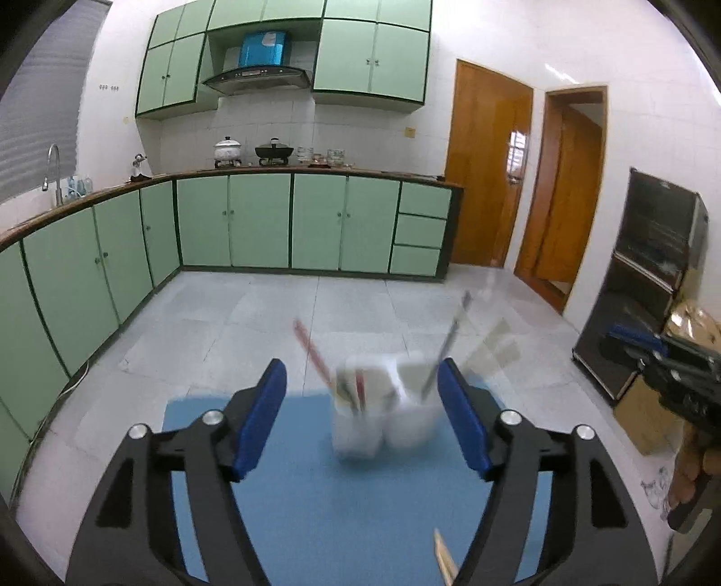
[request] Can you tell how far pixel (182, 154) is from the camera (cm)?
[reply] roughly 193.4 cm
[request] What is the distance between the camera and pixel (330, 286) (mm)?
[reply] roughly 1935 mm
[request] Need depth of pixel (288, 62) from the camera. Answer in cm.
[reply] roughly 165.6 cm
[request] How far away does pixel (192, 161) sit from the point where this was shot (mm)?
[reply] roughly 1983 mm
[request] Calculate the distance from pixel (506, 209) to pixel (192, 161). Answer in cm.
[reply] roughly 309.9 cm
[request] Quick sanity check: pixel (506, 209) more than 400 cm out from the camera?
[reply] no
